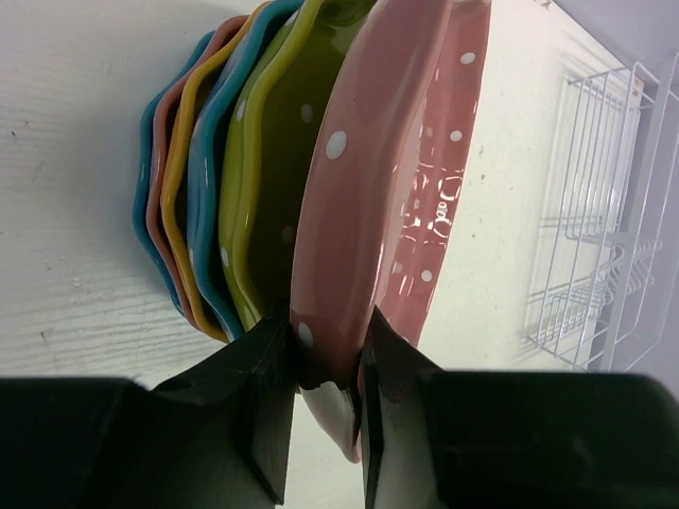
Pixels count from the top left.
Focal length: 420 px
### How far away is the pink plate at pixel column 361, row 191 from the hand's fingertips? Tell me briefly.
I'd put it at 6.0 centimetres.

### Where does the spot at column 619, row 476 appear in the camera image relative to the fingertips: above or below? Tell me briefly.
In the camera image, the spot at column 619, row 476 is below the fingertips.

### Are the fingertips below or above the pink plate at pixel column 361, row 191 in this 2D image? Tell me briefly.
The fingertips appear below the pink plate at pixel column 361, row 191 in the 2D image.

